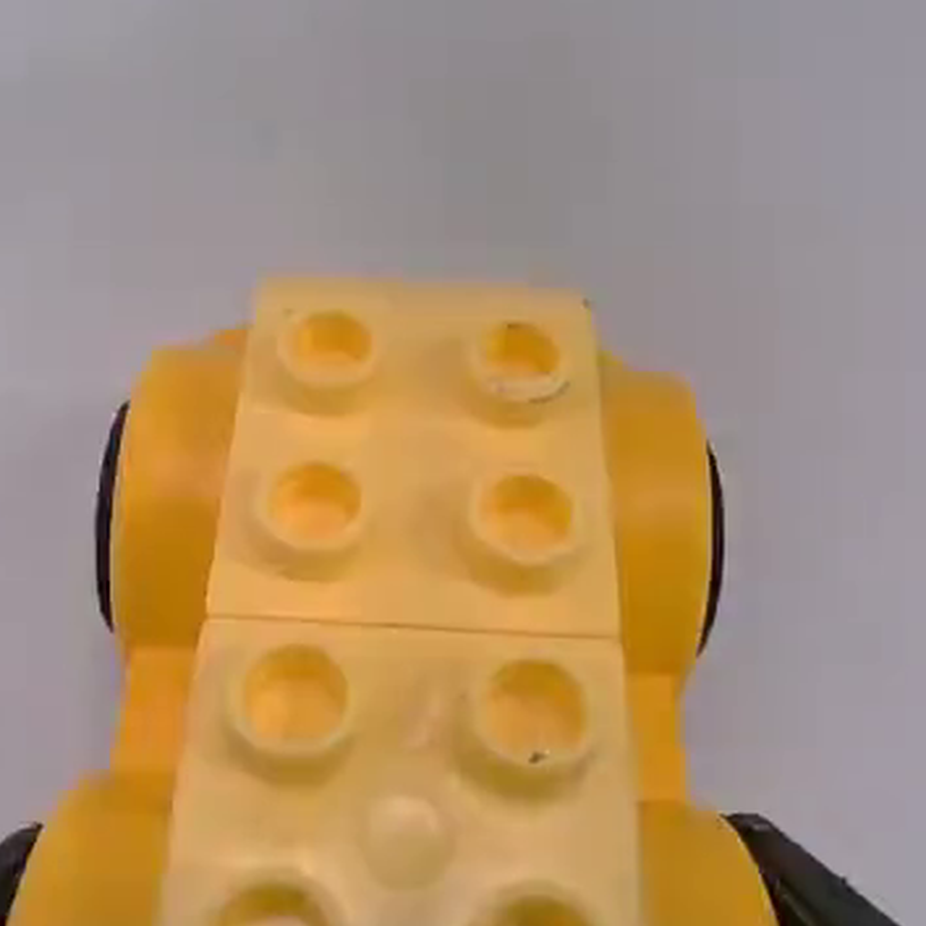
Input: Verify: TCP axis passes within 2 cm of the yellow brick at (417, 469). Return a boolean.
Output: false
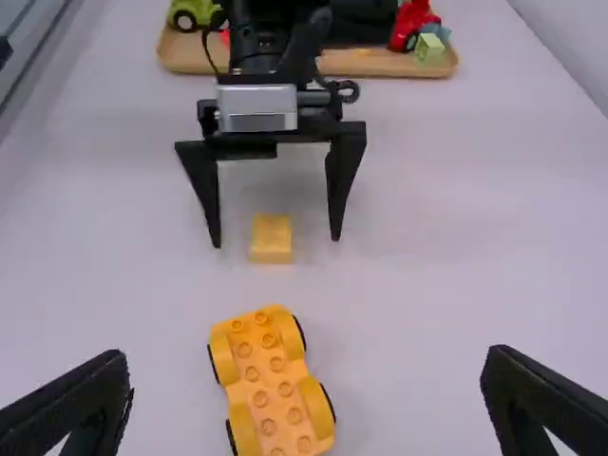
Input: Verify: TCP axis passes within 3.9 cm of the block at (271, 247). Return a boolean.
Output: false
